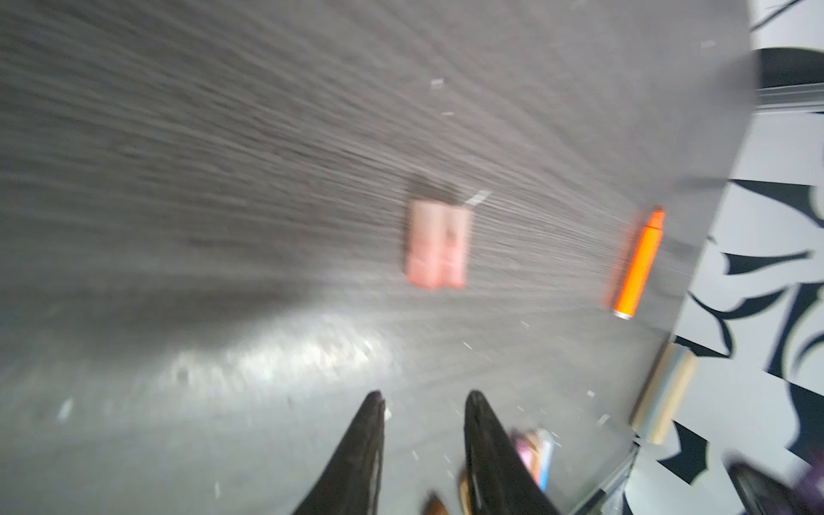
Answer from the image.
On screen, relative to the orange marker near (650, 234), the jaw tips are lower.
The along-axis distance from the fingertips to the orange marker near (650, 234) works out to 22 centimetres.
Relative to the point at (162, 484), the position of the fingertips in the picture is higher.
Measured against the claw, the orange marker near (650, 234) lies right.
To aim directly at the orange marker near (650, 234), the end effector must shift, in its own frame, down.
